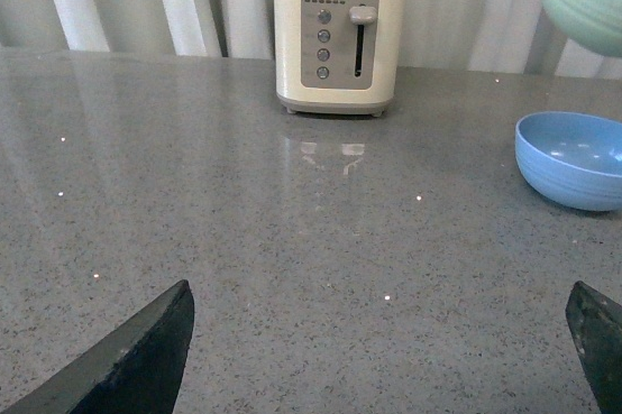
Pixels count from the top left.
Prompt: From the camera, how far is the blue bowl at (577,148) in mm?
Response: about 458 millimetres

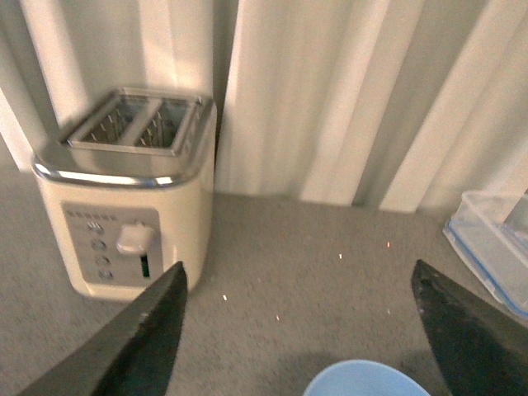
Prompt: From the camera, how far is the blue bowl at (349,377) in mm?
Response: about 289 millimetres

